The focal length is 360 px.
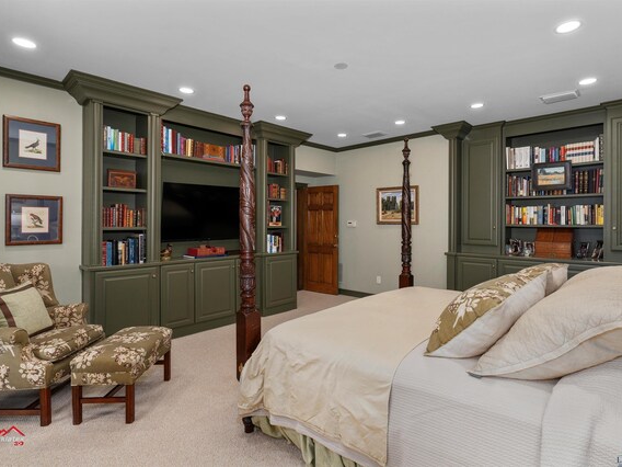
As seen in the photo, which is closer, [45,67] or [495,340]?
[495,340]

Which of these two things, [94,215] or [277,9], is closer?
[277,9]

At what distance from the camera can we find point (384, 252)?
19.6ft

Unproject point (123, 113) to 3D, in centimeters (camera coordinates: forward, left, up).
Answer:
(408, 208, 133)

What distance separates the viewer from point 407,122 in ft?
16.0

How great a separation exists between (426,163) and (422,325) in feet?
12.5

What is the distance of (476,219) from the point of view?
4.99 meters

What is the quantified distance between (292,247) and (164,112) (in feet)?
8.32

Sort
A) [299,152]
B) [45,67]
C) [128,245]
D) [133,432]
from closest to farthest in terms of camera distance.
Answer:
[133,432], [45,67], [128,245], [299,152]

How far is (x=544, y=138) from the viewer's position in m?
4.67

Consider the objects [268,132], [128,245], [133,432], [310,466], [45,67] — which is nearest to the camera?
[310,466]

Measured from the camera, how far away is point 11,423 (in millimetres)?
2313

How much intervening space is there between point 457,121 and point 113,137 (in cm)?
413

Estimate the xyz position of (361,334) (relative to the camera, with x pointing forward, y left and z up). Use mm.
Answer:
(1932, -271, -538)

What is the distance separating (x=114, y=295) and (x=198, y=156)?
188 centimetres

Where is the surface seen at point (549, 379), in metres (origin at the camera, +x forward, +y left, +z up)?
(1.37, -0.91, -0.56)

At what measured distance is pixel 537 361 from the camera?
4.34 ft

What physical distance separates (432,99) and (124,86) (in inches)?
125

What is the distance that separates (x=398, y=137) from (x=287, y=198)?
199 centimetres

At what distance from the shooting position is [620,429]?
1052 millimetres

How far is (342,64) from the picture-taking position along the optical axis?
3.08 metres

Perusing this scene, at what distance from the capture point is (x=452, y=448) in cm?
139

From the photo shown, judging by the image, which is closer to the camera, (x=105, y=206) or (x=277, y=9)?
(x=277, y=9)
